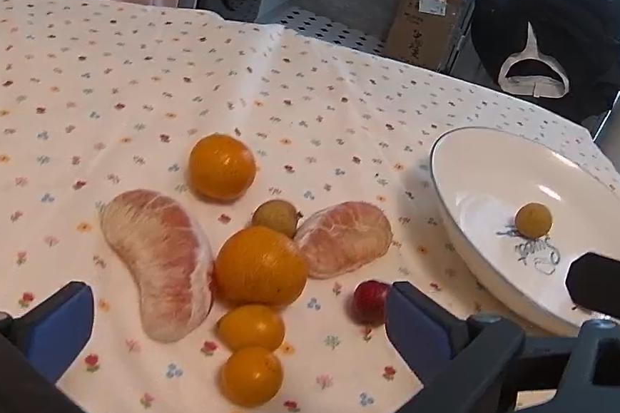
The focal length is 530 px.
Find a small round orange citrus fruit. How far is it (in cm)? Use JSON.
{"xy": [260, 264], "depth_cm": 23.3}
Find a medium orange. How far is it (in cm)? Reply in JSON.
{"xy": [220, 165], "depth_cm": 29.7}
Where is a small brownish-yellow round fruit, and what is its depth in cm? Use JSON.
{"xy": [248, 326], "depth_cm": 22.2}
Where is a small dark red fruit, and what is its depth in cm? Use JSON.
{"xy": [367, 306], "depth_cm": 25.0}
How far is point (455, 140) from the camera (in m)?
0.363
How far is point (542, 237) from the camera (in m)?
0.344
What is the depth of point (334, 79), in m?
0.475
